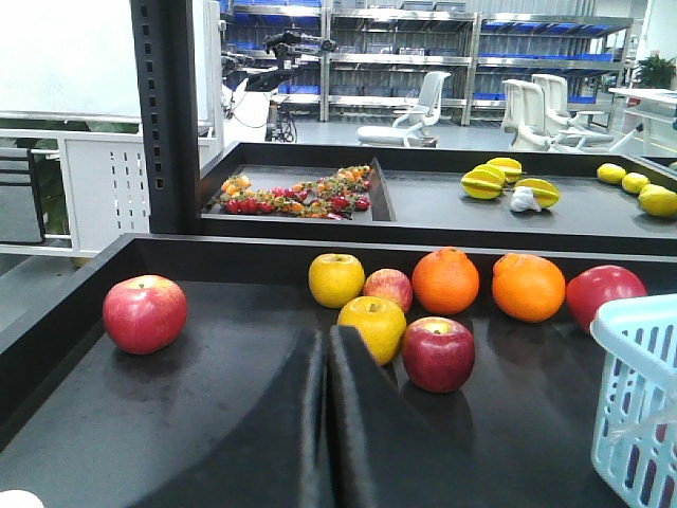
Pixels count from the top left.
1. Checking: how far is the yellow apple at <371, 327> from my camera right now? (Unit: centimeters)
That's 59.9 cm.
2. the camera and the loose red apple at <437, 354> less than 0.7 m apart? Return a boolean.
True
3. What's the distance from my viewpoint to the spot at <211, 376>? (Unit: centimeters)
59.3 cm, roughly.
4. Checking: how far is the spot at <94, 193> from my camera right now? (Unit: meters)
1.696 m, roughly.
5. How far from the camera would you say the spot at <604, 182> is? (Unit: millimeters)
Depth: 1520 mm.
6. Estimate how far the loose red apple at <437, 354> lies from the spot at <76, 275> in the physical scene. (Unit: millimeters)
464 mm
